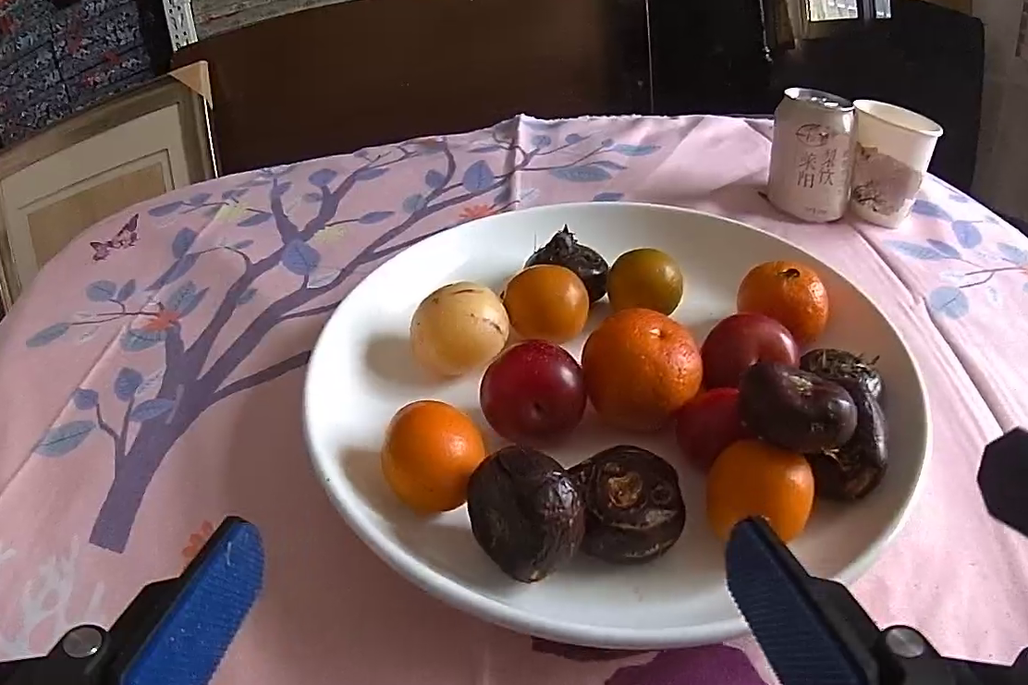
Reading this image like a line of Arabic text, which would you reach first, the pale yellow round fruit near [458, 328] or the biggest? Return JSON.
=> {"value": "the biggest"}
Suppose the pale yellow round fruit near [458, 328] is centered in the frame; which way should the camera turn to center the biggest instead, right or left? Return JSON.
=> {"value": "right"}
